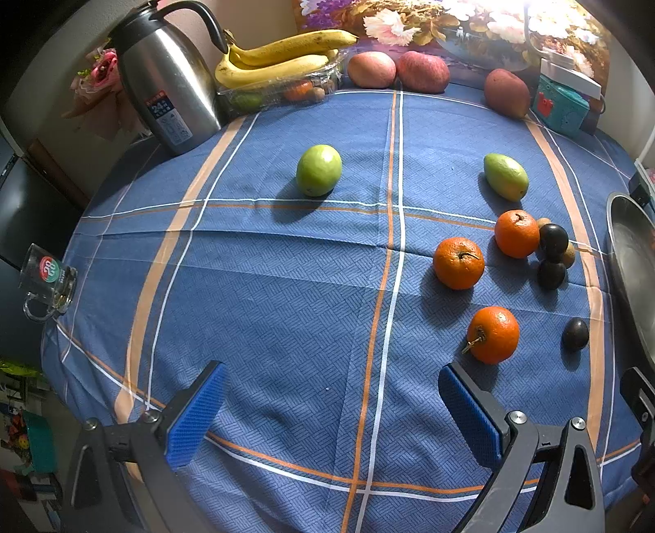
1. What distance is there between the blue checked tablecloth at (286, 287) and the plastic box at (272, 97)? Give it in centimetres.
about 29.4 cm
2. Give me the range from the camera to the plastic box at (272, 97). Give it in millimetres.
about 278 mm
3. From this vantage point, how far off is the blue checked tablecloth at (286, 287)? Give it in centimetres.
about 18.7 cm
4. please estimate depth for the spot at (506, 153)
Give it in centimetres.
about 20.3 cm
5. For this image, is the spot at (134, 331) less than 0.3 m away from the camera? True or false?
true
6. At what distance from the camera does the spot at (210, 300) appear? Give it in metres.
about 0.194 m
